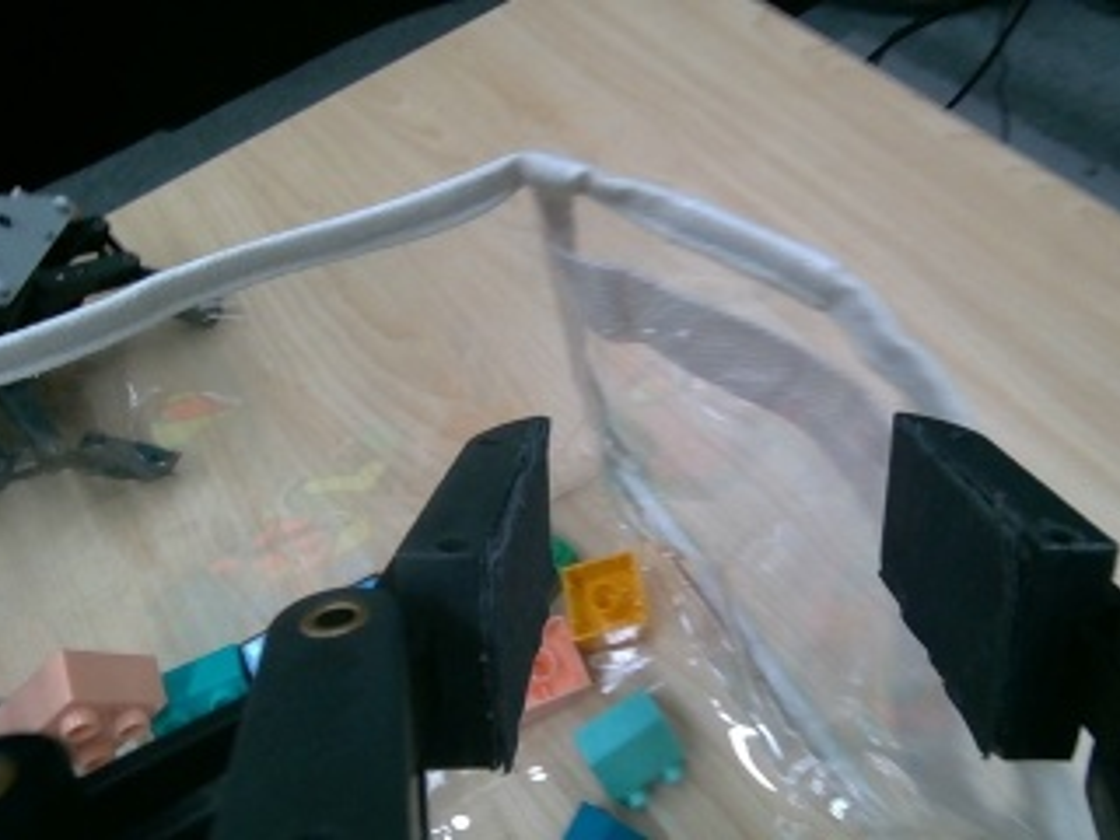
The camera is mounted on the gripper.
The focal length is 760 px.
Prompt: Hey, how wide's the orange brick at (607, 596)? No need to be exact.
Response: 35 millimetres.

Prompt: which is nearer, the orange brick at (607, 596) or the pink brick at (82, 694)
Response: The pink brick.

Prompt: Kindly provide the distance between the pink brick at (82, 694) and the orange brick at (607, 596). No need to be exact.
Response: 177 millimetres.

